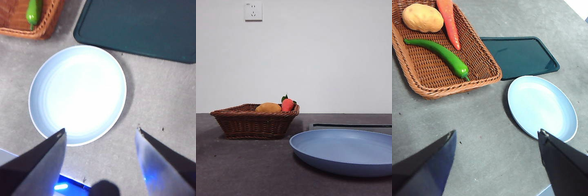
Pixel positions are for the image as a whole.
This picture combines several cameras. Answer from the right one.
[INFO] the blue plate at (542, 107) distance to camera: 49.0 cm
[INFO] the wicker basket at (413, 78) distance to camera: 32.6 cm
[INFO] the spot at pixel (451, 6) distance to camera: 48.0 cm
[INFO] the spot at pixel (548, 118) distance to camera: 47.3 cm
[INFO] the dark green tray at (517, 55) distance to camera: 58.3 cm
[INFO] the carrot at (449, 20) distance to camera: 47.0 cm
